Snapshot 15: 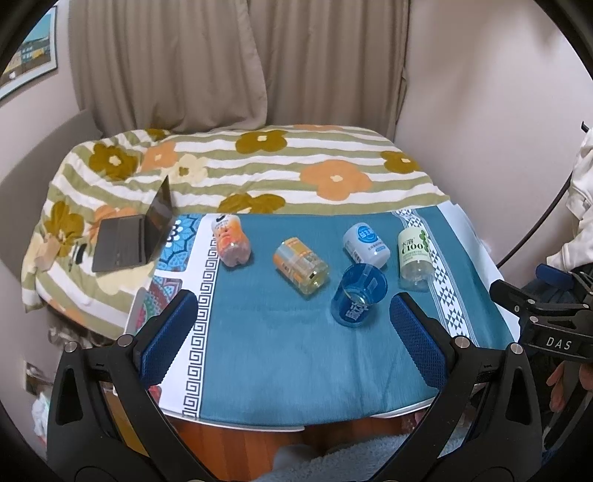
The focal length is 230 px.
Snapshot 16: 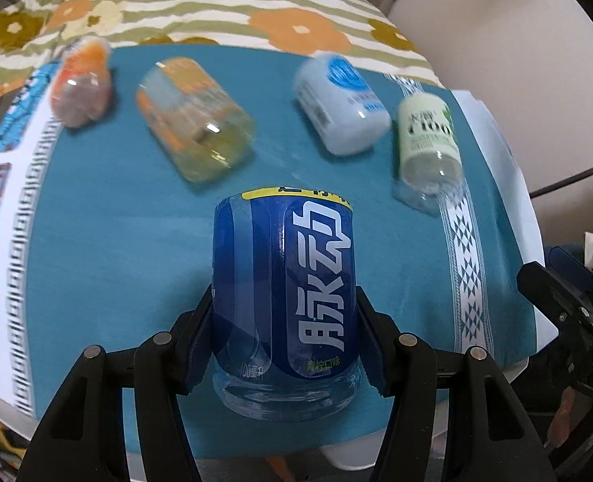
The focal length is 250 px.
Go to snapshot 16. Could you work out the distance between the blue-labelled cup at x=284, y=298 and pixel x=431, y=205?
8.5in

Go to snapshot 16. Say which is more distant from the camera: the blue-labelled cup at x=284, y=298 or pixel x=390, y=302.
pixel x=390, y=302

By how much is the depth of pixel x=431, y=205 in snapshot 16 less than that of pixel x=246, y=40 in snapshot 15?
25.3in

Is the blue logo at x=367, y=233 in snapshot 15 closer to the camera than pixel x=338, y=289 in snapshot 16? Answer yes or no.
no

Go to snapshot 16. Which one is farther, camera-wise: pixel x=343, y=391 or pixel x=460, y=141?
pixel x=460, y=141

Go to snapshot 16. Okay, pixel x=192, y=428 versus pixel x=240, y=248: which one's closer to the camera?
pixel x=240, y=248

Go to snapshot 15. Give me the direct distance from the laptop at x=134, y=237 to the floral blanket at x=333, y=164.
34.7in

